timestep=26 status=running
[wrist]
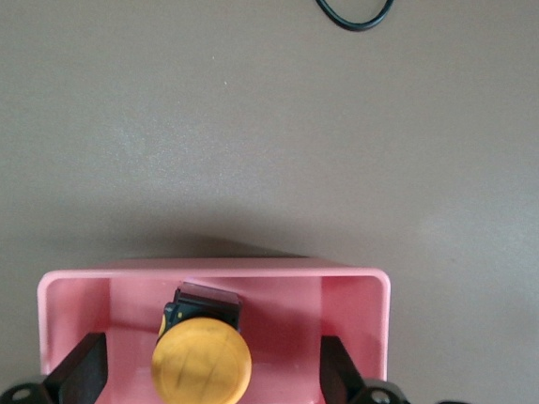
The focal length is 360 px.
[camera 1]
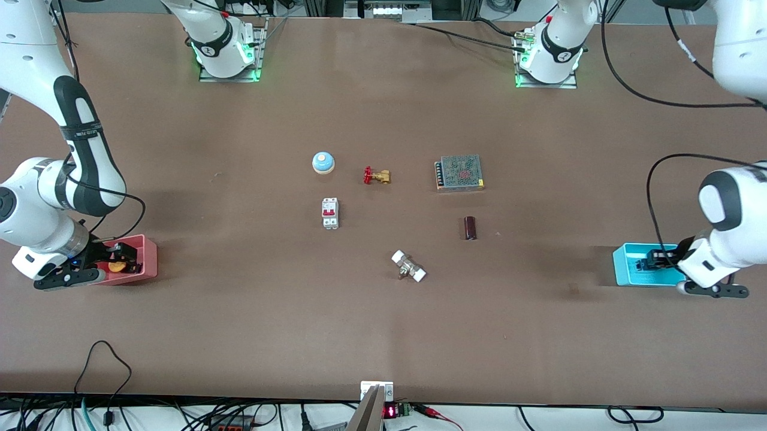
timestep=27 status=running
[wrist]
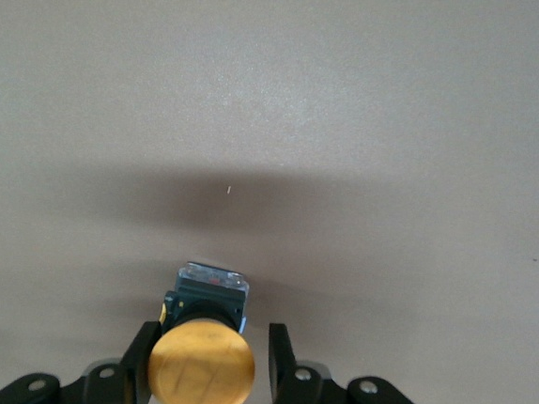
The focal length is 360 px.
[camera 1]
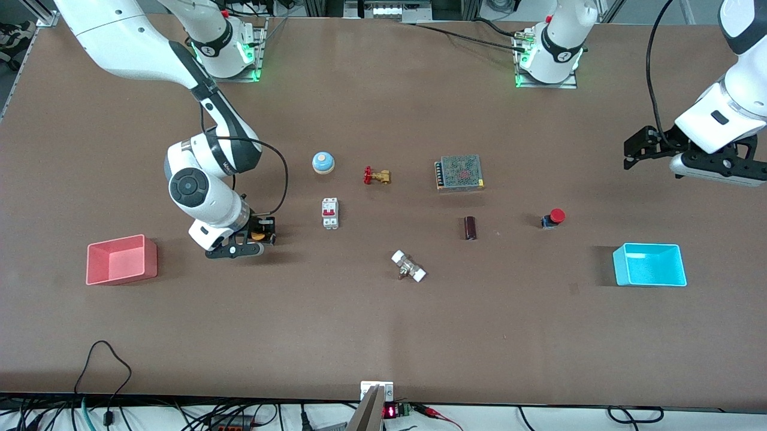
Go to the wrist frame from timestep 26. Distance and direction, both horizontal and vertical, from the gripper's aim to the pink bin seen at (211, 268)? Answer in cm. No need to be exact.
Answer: left by 0 / up by 3
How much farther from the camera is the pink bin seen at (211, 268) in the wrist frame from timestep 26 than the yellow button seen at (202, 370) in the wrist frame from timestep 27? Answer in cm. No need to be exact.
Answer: 4
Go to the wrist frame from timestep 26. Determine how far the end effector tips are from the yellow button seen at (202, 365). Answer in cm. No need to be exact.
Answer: 3
